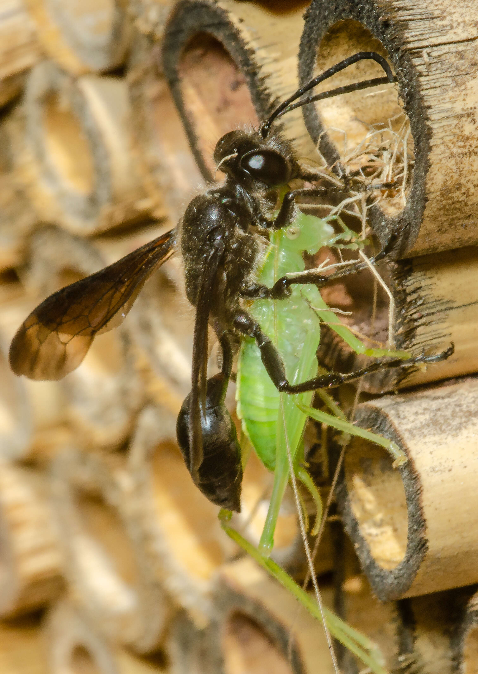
Camera distance of the surface at 255,310? Use centimeters. ~5.3 cm
Is the black wasp at 209,291 or the surface at 112,219 the nearer one? the black wasp at 209,291
What distance separates the surface at 464,38 from the camera? Use centimeters. ~4.4 cm
Give me the range from the camera to the surface at 441,491. Use centimeters. ~4.7 cm
Judging from the image, how far is the surface at 441,491 from the surface at 255,310? Use centimeters. ~1.3 cm
how far between the black wasp at 209,291 and the surface at 112,219
Use centimeters. ~2.4 cm
